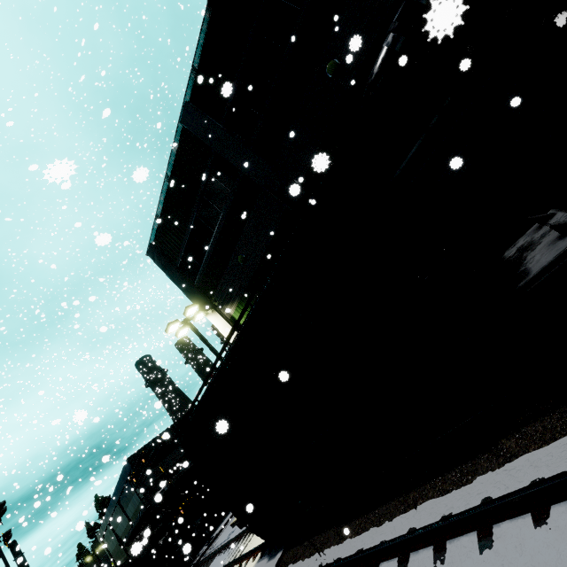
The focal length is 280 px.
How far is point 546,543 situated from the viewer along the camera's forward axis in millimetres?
2871

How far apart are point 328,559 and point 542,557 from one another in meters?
5.17

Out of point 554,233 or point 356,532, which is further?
point 356,532

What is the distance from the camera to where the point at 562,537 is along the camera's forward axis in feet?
9.16

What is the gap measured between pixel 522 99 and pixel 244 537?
2112cm

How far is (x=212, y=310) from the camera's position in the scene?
50.8 feet

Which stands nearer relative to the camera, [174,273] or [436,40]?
[436,40]

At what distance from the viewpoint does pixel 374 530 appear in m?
5.75

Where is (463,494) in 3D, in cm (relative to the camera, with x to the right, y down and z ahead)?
(282, 331, 444)

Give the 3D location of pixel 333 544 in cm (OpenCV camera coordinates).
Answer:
(119, 619, 673)

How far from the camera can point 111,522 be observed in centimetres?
3853

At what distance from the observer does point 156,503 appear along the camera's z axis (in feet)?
84.5

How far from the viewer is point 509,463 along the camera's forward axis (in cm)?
418

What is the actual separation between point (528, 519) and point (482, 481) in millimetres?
1236

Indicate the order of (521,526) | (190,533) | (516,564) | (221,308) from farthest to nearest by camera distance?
(190,533) → (221,308) → (521,526) → (516,564)

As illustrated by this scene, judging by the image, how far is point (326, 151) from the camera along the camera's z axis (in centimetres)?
1019

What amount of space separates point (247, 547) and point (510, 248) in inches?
604

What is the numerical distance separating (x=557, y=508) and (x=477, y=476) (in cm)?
167

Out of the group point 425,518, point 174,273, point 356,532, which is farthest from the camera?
point 174,273

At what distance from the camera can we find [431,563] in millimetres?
3867

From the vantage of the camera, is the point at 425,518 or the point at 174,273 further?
the point at 174,273

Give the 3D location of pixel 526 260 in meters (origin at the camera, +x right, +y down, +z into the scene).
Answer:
(4.02, -0.39, 4.68)

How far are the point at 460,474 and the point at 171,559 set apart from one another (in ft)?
128
